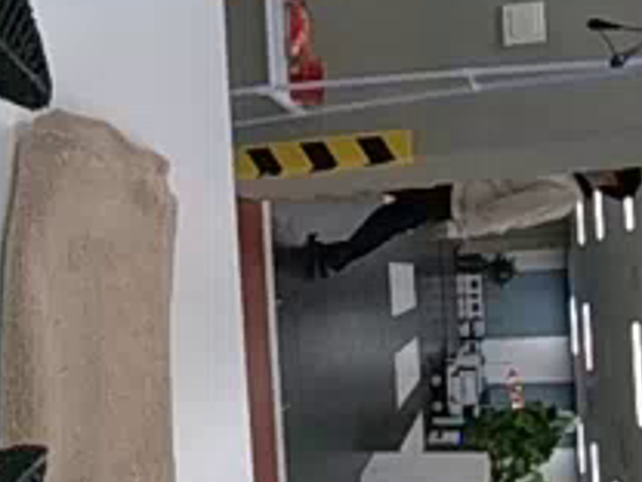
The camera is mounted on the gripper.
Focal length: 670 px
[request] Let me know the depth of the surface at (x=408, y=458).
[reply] 4.965 meters.
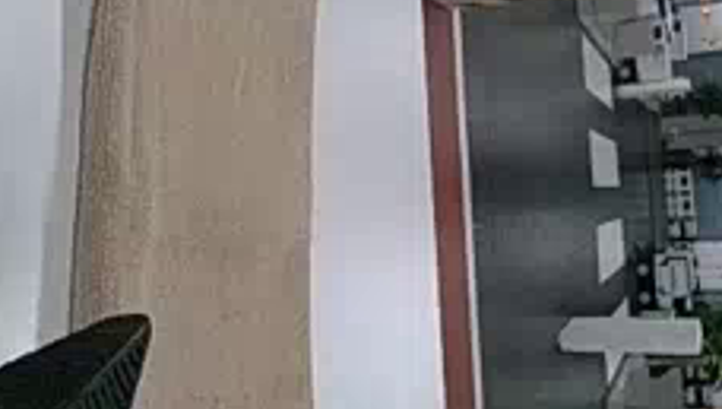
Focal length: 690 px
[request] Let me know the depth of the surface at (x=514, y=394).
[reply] 3.729 meters.
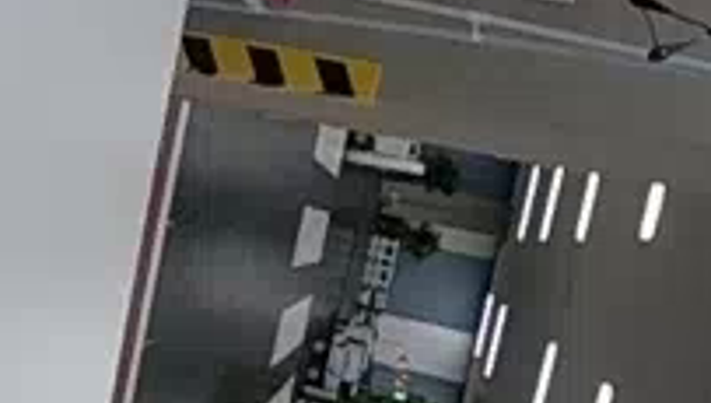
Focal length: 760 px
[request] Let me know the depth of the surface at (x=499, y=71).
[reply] 1.987 meters.
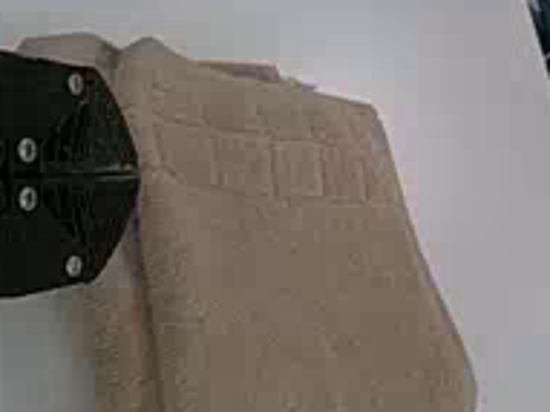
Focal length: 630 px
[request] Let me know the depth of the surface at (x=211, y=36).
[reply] 0.364 meters.
